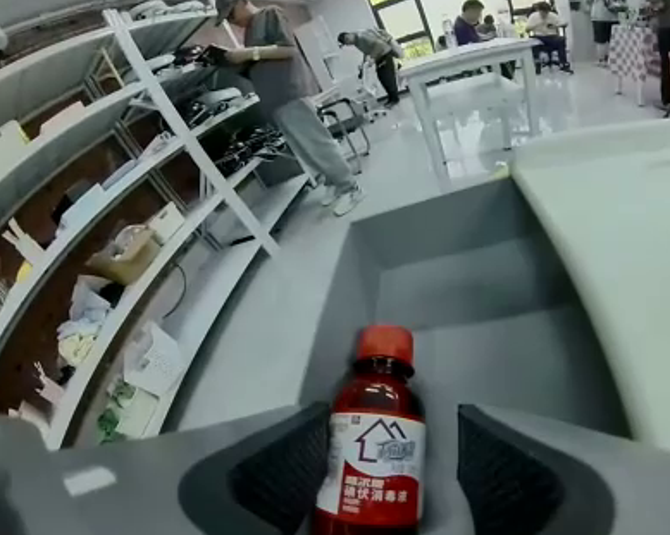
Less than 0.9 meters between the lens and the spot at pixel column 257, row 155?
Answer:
No
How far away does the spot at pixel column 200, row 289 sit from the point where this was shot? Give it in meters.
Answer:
1.82 meters
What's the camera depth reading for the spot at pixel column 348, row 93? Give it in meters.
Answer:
3.67 meters
